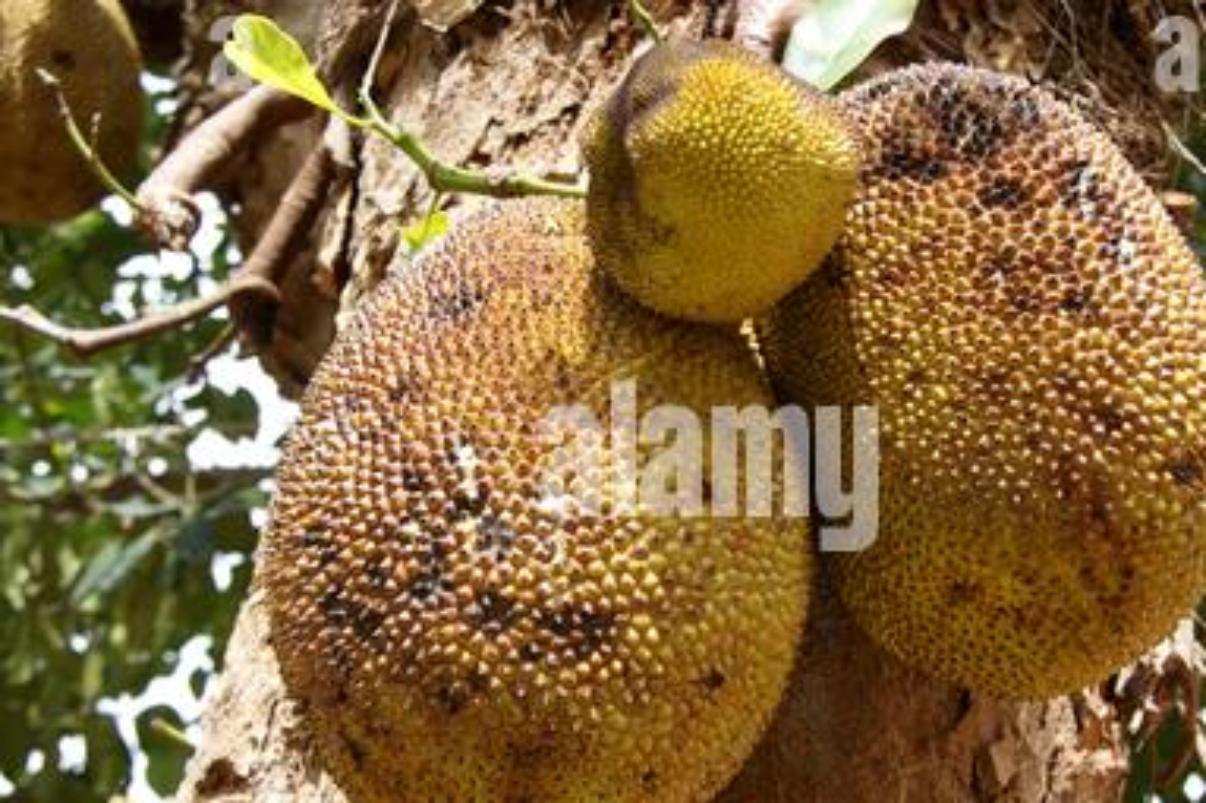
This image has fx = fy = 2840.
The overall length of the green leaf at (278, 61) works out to 0.3 feet.
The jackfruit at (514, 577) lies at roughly 4.7 feet from the camera.
